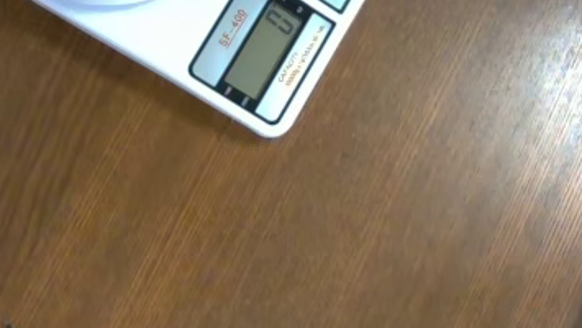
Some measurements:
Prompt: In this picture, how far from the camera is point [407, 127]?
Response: The depth of point [407, 127] is 311 mm.

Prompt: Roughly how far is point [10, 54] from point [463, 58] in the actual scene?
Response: The straight-line distance between point [10, 54] and point [463, 58] is 258 mm.

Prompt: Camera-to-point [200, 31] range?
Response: In camera coordinates, point [200, 31] has a depth of 282 mm.

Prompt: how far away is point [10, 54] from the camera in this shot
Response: From the lens, point [10, 54] is about 294 mm away.

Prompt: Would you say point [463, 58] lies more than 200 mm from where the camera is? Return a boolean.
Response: True

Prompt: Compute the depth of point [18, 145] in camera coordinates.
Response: Relative to the camera, point [18, 145] sits at a depth of 289 mm.

